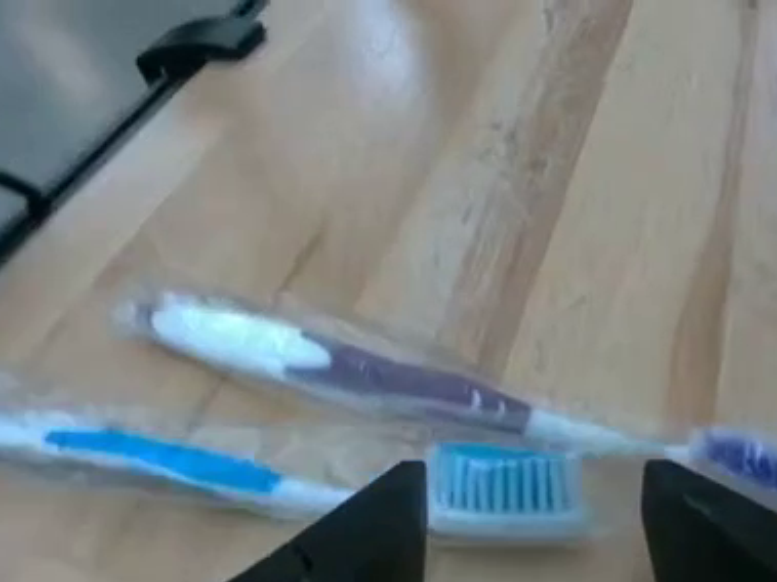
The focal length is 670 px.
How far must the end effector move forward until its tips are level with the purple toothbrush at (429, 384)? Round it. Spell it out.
five centimetres
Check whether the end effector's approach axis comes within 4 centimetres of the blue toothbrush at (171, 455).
no
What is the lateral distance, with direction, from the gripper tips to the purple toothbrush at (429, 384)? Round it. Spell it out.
left by two centimetres
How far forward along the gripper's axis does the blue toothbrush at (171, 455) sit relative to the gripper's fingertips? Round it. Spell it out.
four centimetres
